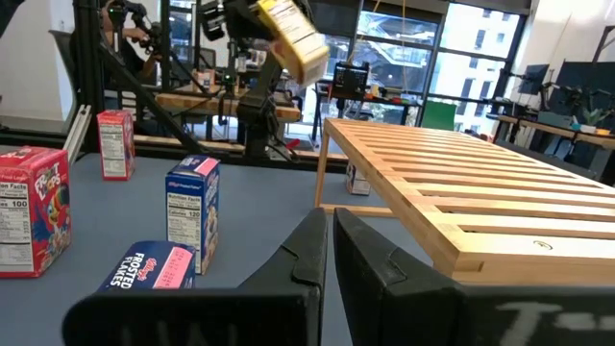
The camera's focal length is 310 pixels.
fingertip plane to the blue box at (155, 265) (cm) = 5
the blue box at (155, 265) sideways distance from gripper (cm; positive means left) = 10
Tool tip up/down in camera frame to the blue box at (155, 265) = down
